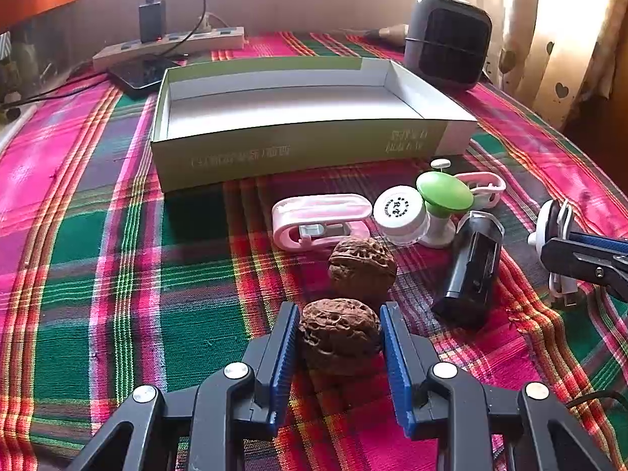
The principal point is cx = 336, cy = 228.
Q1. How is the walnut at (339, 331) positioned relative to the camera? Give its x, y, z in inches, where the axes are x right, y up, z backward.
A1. (0.0, -1.3, -4.0)

